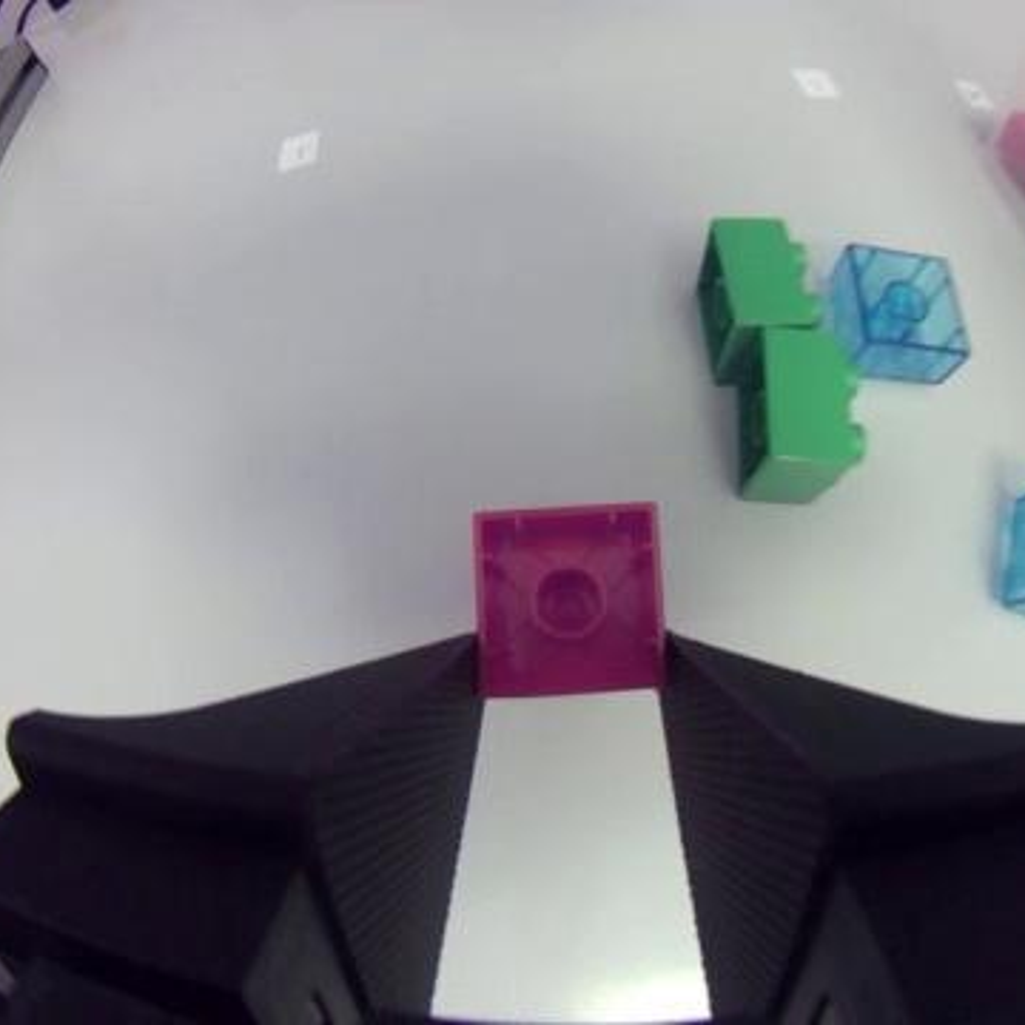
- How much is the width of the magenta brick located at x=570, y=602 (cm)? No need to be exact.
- 3 cm.
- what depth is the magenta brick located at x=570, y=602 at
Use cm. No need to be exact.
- 11 cm.
